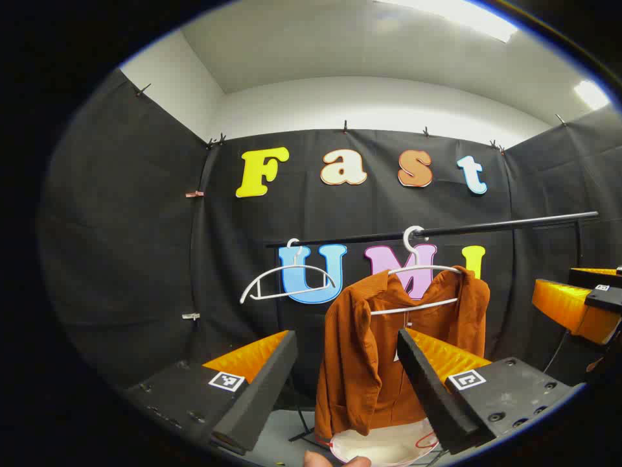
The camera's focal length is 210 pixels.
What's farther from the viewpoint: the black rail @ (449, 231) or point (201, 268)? point (201, 268)
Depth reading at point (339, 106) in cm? 121
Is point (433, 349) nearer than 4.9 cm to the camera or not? no
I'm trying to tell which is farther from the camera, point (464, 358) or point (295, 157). point (295, 157)
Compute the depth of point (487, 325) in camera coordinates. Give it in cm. 73
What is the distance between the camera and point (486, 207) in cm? 83
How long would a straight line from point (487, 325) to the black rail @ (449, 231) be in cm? 101
